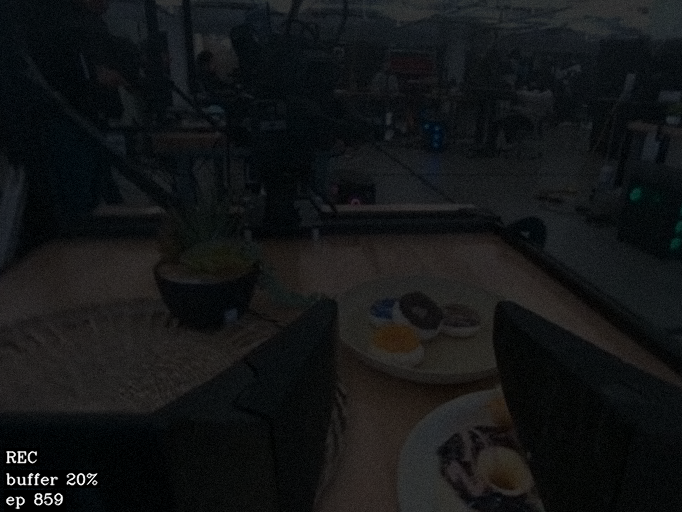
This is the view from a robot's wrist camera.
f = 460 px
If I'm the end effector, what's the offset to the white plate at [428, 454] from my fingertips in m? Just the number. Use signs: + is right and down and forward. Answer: [0.030, 0.174, 0.142]
